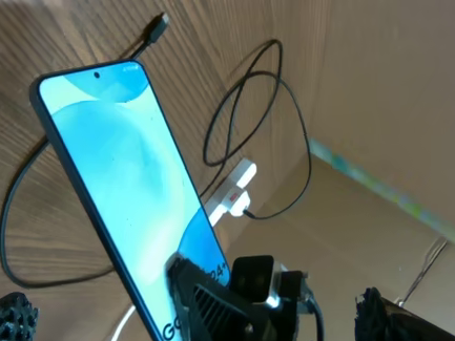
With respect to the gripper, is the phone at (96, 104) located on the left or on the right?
left
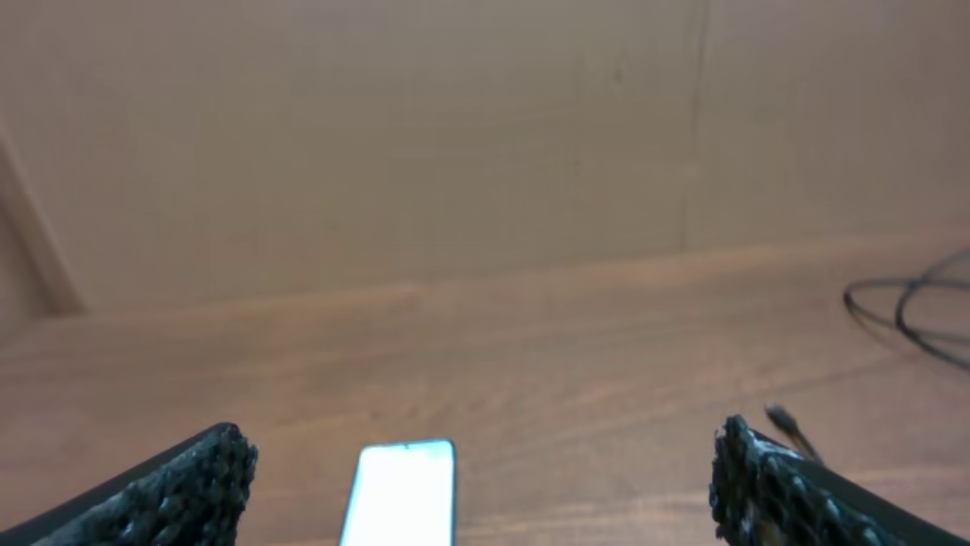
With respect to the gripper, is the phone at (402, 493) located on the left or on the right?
left
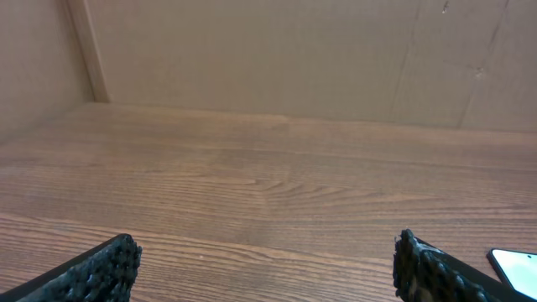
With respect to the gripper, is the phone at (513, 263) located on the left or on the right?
right
